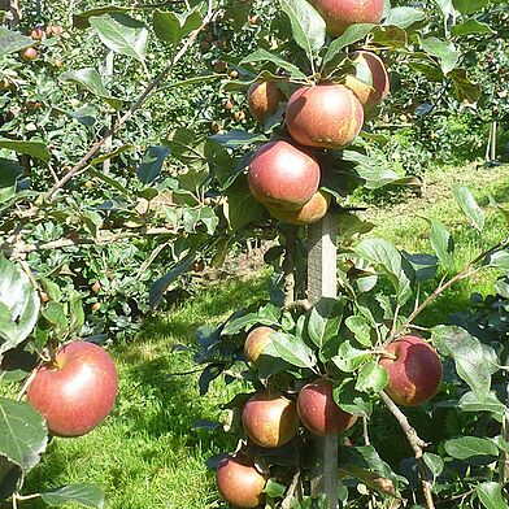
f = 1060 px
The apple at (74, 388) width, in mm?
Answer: 84 mm
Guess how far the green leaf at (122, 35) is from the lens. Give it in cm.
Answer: 103.7 cm
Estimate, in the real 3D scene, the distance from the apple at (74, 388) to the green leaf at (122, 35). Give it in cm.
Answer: 34.0 cm
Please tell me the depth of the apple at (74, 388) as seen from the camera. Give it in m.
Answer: 0.902 m
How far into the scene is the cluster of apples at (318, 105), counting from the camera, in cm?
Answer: 99.8 cm
